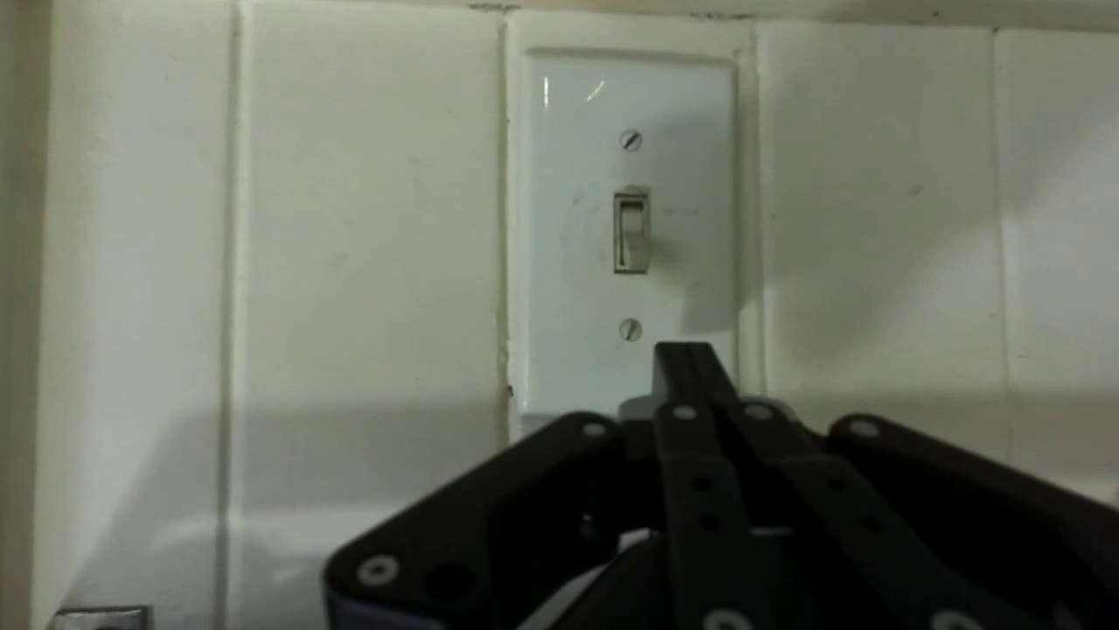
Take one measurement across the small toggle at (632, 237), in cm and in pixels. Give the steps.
Real size ≈ 2.6 cm
Opposite edges: (632, 191), (632, 273)
Size in the image = 273 - 191 = 82 px
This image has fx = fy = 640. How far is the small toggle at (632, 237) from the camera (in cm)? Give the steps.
Depth = focal length × real size / size in the image = 640 × 2.6 / 82 = 20.3 cm
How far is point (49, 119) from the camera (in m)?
0.192
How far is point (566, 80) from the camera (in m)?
0.205
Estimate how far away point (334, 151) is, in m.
0.199
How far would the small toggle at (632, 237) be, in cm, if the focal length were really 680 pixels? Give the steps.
Depth = focal length × real size / size in the image = 680 × 2.6 / 82 = 21.6 cm
